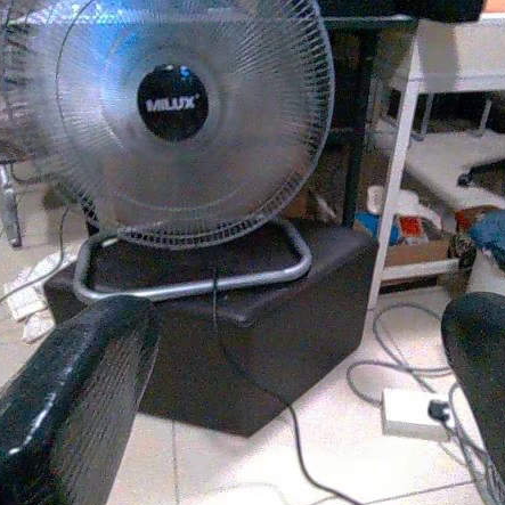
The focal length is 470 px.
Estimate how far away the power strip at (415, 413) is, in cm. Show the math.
True span ≈ 9.7 cm
Opposite edges: (413, 437), (418, 391)
Span in pixels = √((418 − 413)² + (437 − 391)²) = 46 px
Depth = focal length × true span / span in pixels = 470 × 9.7 / 46 = 99.1 cm
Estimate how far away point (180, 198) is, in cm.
74.7
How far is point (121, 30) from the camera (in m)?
0.625
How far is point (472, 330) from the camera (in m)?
0.093
